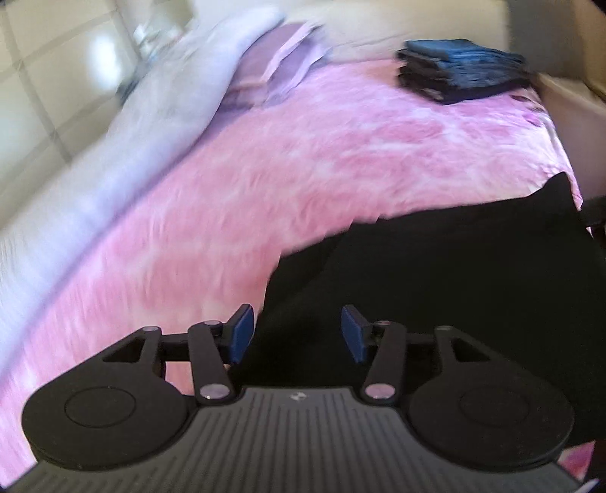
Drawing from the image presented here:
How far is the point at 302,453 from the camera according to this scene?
1.53 inches

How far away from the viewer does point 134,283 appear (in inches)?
15.14

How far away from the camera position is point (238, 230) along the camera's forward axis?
40.3cm

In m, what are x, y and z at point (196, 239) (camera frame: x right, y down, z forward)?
(-0.156, 0.005, 0.419)

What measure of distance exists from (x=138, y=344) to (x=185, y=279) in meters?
0.301

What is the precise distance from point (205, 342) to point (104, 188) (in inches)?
23.56

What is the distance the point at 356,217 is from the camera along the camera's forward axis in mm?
354

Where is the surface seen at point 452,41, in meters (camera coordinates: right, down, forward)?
(0.435, -0.537, 0.533)

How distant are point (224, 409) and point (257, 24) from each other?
3.489 ft

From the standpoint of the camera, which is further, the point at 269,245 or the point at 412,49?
the point at 412,49

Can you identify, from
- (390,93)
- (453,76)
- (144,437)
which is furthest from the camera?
(390,93)

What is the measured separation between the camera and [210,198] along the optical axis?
491 mm

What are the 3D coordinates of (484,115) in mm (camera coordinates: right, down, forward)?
(401, -255, 443)

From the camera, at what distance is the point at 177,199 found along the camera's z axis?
1.729 ft

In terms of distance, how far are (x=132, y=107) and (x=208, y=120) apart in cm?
37.1

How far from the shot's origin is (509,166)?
0.332 m

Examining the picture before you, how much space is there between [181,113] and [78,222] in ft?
1.312

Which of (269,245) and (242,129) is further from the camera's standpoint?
(242,129)

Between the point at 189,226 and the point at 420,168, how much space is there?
385 millimetres

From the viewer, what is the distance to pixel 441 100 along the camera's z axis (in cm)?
51.9

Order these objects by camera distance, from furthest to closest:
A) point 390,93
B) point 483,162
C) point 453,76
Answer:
1. point 390,93
2. point 453,76
3. point 483,162

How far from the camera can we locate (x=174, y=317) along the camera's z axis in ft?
1.039
